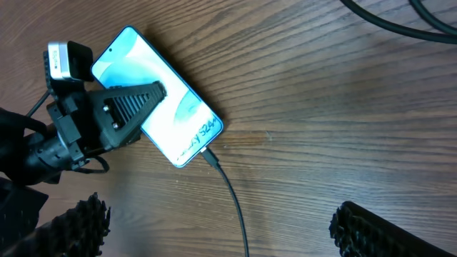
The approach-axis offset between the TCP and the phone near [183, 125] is 168 millimetres.
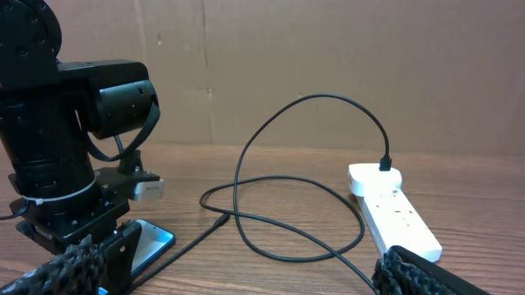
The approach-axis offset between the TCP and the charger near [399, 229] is 200 millimetres.
